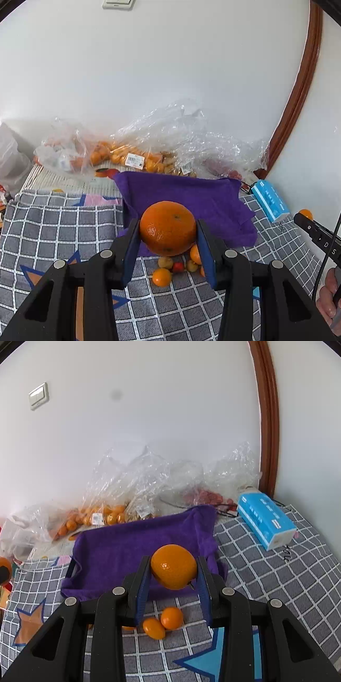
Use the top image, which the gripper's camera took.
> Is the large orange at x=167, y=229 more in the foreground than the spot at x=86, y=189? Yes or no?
Yes.
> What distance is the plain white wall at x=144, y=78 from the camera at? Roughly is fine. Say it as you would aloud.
Forty-three centimetres.
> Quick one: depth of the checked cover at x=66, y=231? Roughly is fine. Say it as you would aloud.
Twenty-five centimetres.
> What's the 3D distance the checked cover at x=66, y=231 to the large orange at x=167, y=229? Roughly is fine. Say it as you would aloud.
Twenty-seven centimetres.
